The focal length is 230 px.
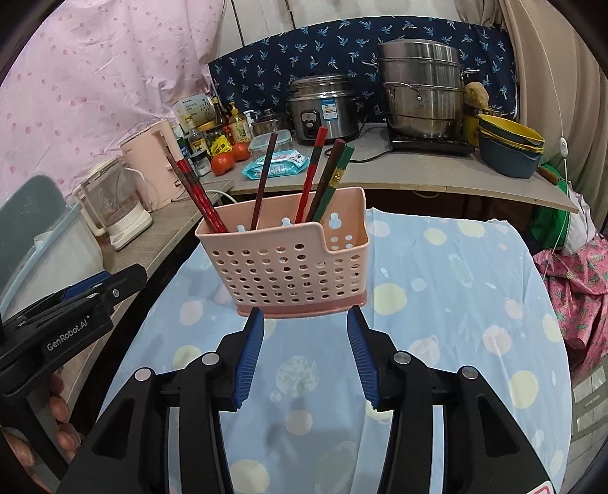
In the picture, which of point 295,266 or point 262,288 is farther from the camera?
point 262,288

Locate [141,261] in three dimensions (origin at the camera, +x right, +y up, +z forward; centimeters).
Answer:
(-34.2, -1.3, 40.5)

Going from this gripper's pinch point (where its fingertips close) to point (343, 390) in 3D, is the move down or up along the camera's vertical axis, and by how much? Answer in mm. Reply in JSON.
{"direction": "down", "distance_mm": 110}

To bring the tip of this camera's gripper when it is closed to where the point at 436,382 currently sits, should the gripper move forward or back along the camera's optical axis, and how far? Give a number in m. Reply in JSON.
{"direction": "back", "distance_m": 0.064}

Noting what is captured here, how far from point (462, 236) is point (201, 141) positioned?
0.942 metres

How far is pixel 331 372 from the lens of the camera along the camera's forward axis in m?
0.242

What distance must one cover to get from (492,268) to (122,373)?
2.065ft

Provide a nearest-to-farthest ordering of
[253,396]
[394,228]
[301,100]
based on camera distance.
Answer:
[253,396]
[394,228]
[301,100]

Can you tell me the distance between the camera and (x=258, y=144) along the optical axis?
0.708m

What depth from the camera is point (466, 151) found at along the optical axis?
1.770 feet

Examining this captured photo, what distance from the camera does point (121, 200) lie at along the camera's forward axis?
47.1 centimetres

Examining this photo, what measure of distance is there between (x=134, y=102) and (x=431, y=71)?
38.46 inches

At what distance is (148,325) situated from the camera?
32.8 centimetres

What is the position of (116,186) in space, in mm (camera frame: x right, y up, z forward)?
(-496, 181, 448)

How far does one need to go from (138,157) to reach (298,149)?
1.756 feet

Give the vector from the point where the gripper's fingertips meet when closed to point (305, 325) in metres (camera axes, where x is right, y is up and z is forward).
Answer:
(-0.001, -0.054, 0.165)

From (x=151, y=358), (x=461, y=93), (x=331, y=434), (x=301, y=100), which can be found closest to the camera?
(x=331, y=434)

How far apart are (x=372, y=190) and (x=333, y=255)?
0.352 meters

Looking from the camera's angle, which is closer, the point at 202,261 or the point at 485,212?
the point at 202,261

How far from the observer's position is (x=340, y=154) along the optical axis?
0.568ft

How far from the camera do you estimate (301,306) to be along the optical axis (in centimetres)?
29.8

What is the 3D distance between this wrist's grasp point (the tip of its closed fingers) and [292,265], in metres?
0.124

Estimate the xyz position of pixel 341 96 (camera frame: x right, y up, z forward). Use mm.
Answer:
(121, 531, 654)

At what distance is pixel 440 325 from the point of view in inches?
10.00

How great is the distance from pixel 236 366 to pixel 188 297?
33.5 cm

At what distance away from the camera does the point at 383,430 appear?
0.181 metres

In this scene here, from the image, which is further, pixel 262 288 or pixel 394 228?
pixel 394 228
